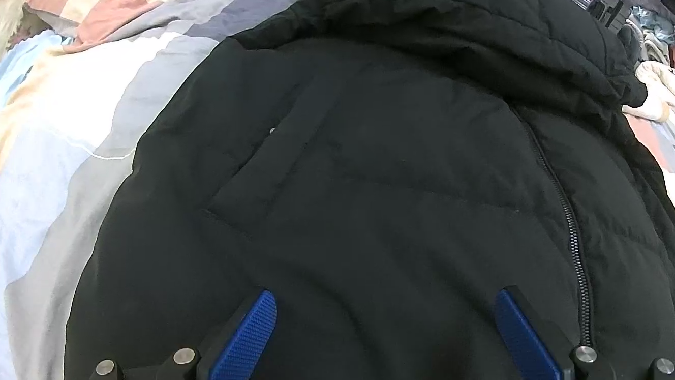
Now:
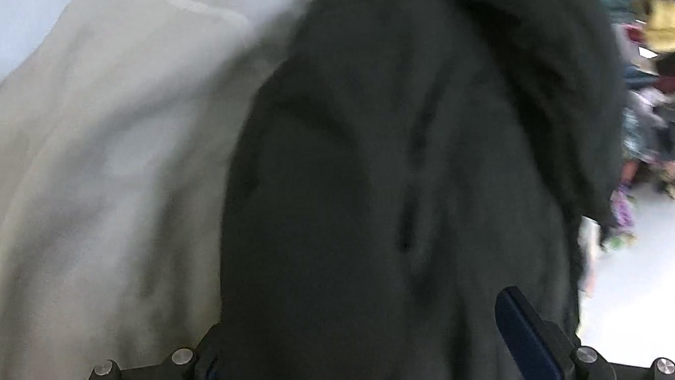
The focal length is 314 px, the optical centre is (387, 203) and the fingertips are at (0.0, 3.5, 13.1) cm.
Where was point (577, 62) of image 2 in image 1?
out of view
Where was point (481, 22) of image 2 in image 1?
[352, 33]
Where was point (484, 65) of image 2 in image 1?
[369, 60]
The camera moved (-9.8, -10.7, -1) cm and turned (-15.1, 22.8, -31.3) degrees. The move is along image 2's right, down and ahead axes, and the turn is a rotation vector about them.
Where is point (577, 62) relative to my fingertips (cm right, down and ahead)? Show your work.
Match in image 1: out of view, so can't triangulate
Estimated depth ≈ 22.9 cm
Right of the camera ≈ 17.5 cm
Down from the camera ≈ -13.0 cm
Offset = (right, down, depth) - fingertips = (17.5, -13.0, 22.9) - (0.0, 3.5, 13.1) = (17.5, -16.5, 9.8) cm
Between the fingers? no
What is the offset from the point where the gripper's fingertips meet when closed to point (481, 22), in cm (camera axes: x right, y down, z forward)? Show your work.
Match in image 1: (352, 33)
Lens distortion: noticeable, but triangulation still works here
With the camera's turn undone = (352, 33) rotated by (15.1, -22.8, 31.3) degrees = (352, -141)
Shift in y = -141 - 22 = -163 px
Pixels from centre = -141 - 203 = -344 px
Depth = (focal length * move down - pixels from centre * move ahead) / shift = (314 * (-10.7) - (-344) * (-1)) / (-163) = (-3359.8 - 344) / (-163) = -3703.8 / (-163) = 22.7 cm
Right of the camera ≈ 8.0 cm
Down from the camera ≈ -15.4 cm
Offset = (right, down, depth) - fingertips = (8.0, -15.4, 22.7) - (0.0, 3.5, 13.1) = (8.0, -18.9, 9.6) cm
Between the fingers? no
